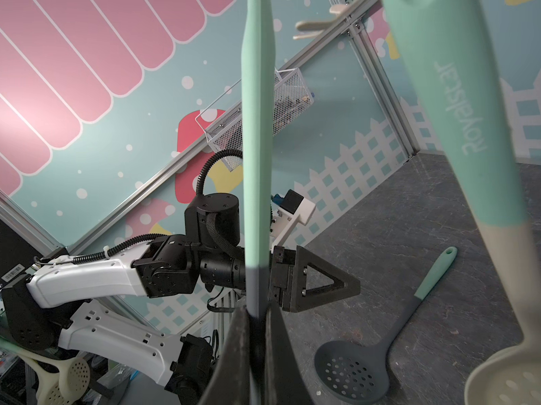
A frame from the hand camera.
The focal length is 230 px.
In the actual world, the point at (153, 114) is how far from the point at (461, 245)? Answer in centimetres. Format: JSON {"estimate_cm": 74.0}
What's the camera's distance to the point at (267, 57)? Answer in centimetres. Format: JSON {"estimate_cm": 5.9}
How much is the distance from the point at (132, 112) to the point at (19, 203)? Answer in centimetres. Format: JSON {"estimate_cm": 38.9}
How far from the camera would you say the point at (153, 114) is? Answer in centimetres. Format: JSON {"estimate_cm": 59.2}
